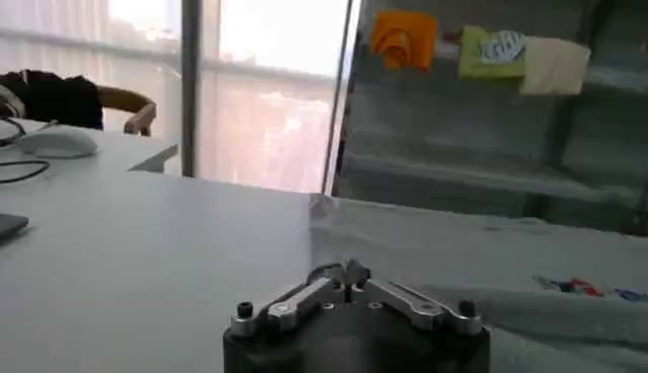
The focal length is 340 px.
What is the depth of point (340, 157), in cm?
94.7
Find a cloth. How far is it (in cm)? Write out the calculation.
Position in the image: (406, 30)
Edge pixels: (371, 38), (434, 42)
Apparent size = √((434 - 371)² + (42 - 38)²) = 63 px
True size ≈ 17.7 cm
Depth = focal length × true size / apparent size = 340 × 17.7 / 63 = 95.5 cm
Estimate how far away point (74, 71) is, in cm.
157.6
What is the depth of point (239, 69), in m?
1.534
